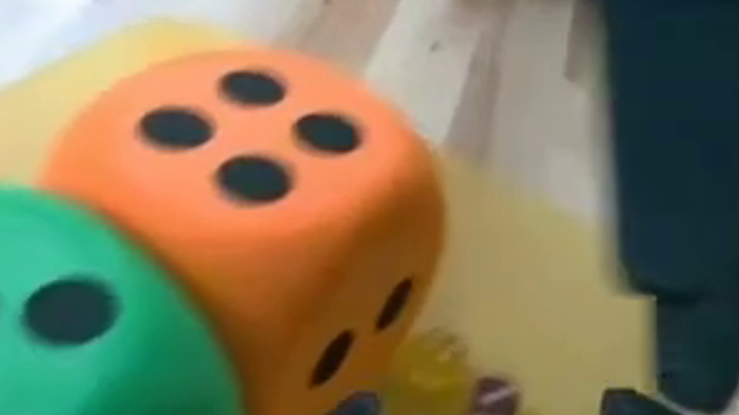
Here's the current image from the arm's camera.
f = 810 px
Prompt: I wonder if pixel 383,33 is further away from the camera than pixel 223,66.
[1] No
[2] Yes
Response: [2] Yes

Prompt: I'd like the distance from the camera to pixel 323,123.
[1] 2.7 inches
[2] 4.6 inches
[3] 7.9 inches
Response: [3] 7.9 inches

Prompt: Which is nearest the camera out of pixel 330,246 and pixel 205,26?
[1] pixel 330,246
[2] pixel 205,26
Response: [1] pixel 330,246

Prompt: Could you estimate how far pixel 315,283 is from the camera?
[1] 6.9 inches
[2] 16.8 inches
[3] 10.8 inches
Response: [1] 6.9 inches

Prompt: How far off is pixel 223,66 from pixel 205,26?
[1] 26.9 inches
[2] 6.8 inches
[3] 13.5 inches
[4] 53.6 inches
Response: [2] 6.8 inches

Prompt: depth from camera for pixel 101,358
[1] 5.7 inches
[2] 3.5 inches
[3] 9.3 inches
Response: [1] 5.7 inches

